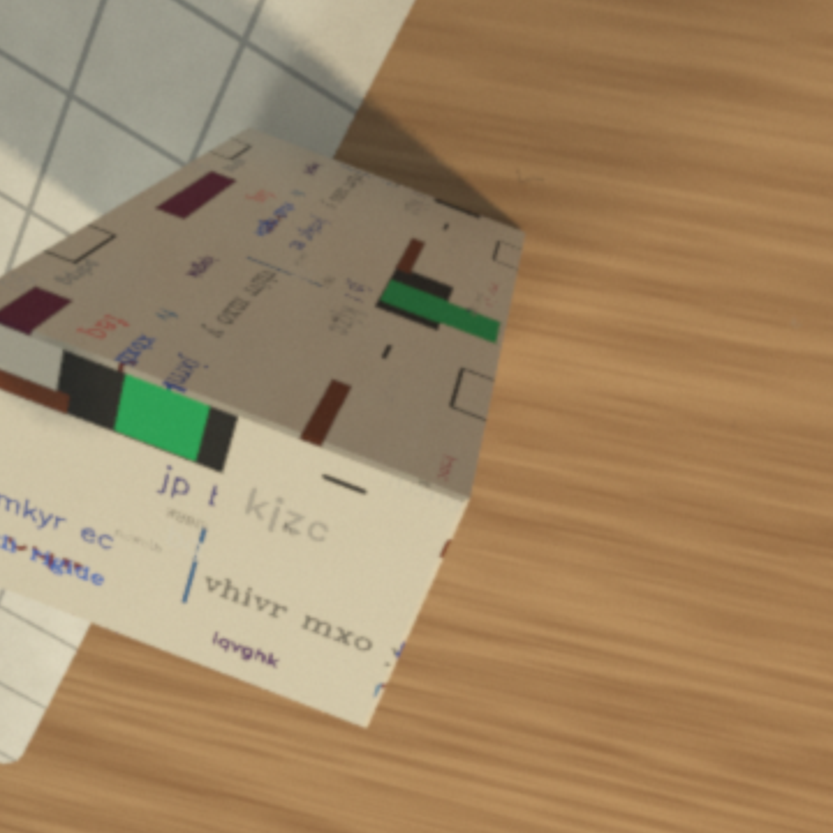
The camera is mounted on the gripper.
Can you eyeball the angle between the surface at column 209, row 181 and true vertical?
0°
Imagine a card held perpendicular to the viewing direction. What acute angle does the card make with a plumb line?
64°
